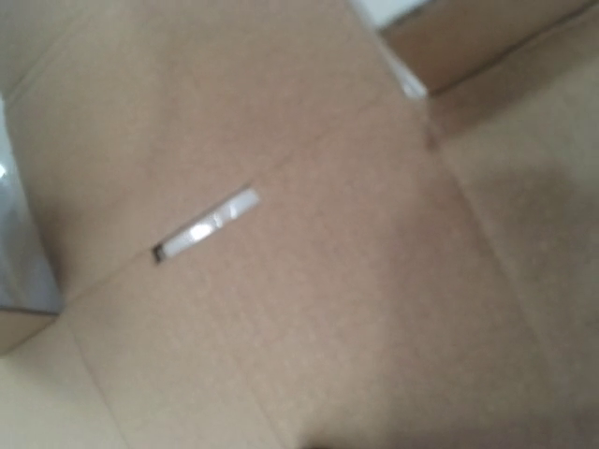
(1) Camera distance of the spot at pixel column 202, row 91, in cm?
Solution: About 10.0 centimeters from the camera.
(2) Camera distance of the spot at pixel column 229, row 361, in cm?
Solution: About 10.1 centimeters from the camera.
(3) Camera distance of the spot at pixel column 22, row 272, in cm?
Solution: About 11.5 centimeters from the camera.
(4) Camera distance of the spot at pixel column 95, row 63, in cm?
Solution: About 11.2 centimeters from the camera.
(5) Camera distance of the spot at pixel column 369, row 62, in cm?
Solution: About 8.5 centimeters from the camera.
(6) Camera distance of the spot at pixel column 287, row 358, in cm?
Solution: About 9.5 centimeters from the camera.
